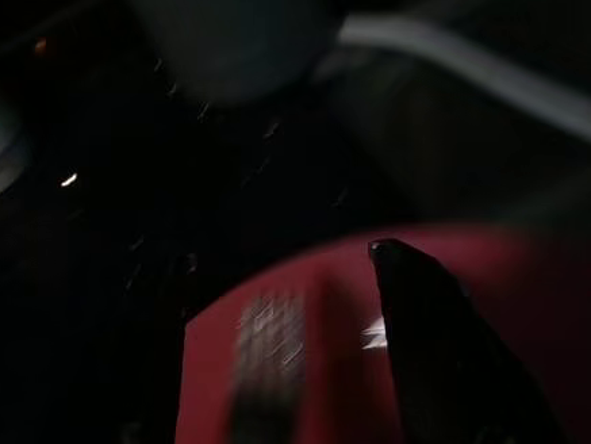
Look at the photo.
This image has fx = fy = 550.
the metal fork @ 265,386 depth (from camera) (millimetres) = 181
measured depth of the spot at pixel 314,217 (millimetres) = 258
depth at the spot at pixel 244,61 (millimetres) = 310
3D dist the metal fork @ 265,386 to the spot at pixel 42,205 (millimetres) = 218
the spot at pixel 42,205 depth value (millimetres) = 328
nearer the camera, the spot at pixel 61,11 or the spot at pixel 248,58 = spot at pixel 248,58
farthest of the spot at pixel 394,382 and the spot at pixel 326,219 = spot at pixel 326,219
